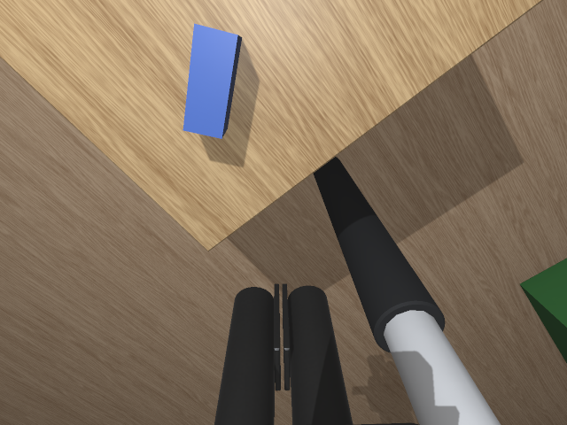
Hey, which is nearer the camera, the block @ column 211, row 81 or the spot at pixel column 508, row 58? -> The block @ column 211, row 81.
Please tell me the depth of the spot at pixel column 66, row 374 as seen from the camera. Roughly is fine. -> 133 cm.
What is the direct line distance between the spot at pixel column 104, row 367 and the block @ column 211, row 81? Roughly is fine. -> 143 cm.
Need depth of the spot at pixel column 326, row 235 from the camera. Roughly is fine. -> 111 cm.
How far does the spot at pixel column 50, row 221 lie from the point of view of this shot? Roughly is fine. -> 105 cm.
